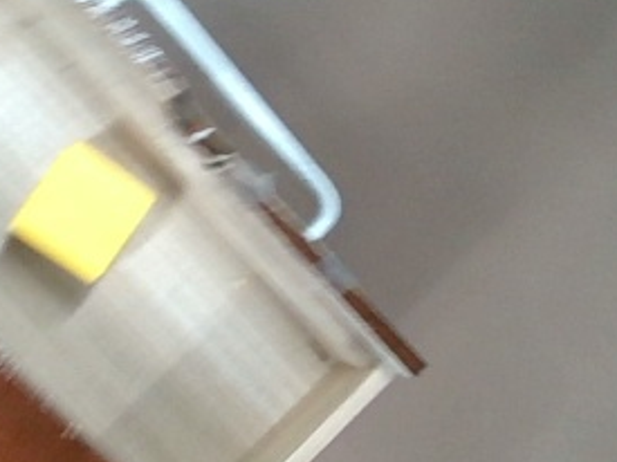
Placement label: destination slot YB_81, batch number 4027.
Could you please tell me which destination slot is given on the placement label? Slot YB_81
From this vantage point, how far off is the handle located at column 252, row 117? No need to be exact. 60 cm.
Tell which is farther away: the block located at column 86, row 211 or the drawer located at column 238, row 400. The drawer.
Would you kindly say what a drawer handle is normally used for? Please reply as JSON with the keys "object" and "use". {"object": "drawer handle", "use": "pulling a drawer open or pushing it shut"}
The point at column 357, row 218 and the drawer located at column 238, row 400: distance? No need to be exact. 19 cm.
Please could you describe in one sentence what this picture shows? A blurry, tilted view from above shows a yellow block inside an open, light-coloured drawer with a metal handle, against a plain grey-brown background.
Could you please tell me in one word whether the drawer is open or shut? Open
